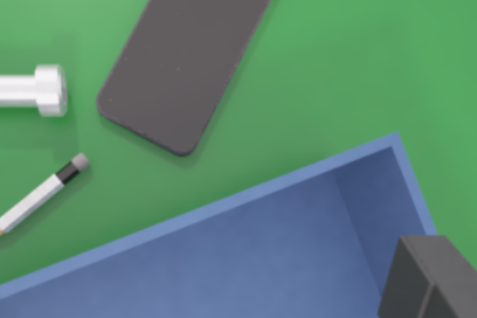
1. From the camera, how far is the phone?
12.1 inches
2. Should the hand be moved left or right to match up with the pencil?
left
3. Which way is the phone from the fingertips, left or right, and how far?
right by 0.3 inches
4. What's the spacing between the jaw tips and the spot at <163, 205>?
8.1 inches
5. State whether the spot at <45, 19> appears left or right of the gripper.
left
